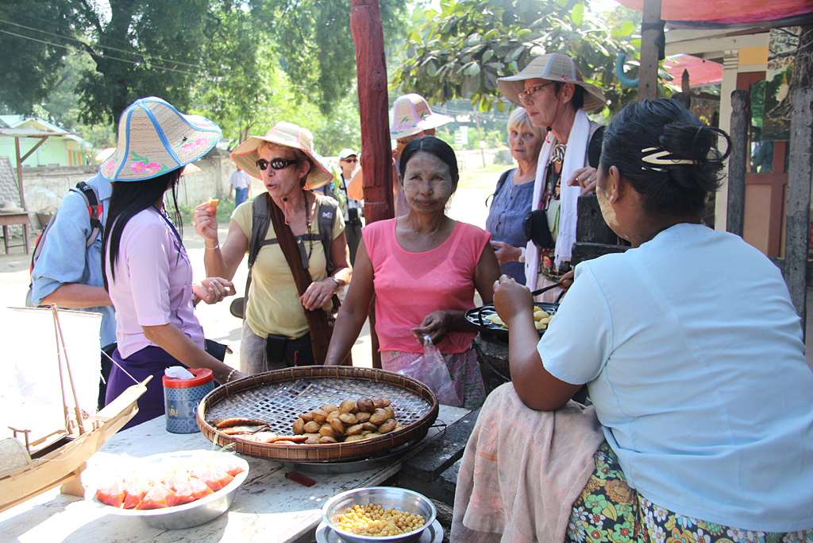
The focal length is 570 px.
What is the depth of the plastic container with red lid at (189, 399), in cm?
206.6
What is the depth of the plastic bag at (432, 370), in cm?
251.4
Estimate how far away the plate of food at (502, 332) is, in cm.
238.3
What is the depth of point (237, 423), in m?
1.923
